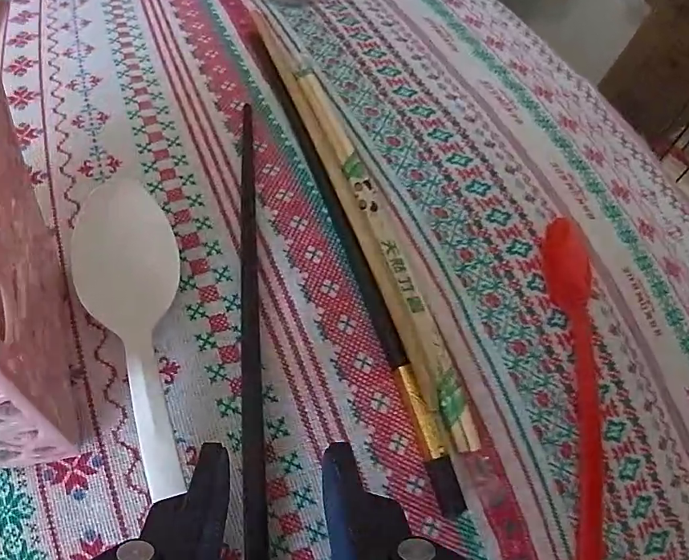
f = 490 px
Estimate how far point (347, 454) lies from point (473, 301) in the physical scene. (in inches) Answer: 3.9 in
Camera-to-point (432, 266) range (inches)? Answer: 7.7 in
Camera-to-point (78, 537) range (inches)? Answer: 4.3 in
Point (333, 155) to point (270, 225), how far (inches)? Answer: 1.9 in
